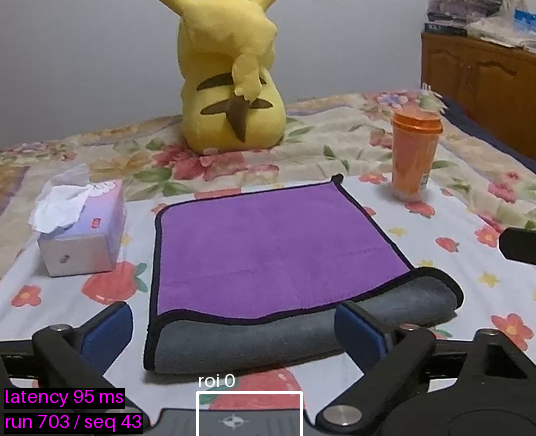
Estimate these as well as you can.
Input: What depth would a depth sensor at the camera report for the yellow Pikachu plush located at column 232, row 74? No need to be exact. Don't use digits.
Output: Seven hundred sixteen millimetres.
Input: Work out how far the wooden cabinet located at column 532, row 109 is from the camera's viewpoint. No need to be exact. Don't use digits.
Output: One thousand one hundred ninety-eight millimetres.
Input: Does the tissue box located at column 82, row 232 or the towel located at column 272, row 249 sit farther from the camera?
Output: The towel.
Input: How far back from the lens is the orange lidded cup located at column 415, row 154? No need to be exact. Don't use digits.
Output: Five hundred twenty-five millimetres.
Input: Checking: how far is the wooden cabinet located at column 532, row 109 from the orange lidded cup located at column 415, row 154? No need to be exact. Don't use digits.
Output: One thousand one hundred fifty-eight millimetres.
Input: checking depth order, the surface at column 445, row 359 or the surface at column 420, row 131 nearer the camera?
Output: The surface at column 445, row 359.
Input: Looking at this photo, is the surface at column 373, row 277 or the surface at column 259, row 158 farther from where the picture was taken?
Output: The surface at column 259, row 158.
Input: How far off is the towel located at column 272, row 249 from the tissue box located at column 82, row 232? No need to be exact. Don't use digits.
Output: Two hundred thirty millimetres.
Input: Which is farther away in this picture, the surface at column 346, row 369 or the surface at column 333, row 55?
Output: The surface at column 333, row 55.
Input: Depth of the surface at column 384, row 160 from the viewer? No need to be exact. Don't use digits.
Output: Seven hundred sixty millimetres.
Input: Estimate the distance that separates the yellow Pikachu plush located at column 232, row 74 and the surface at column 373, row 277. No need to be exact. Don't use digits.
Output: Five hundred ten millimetres.
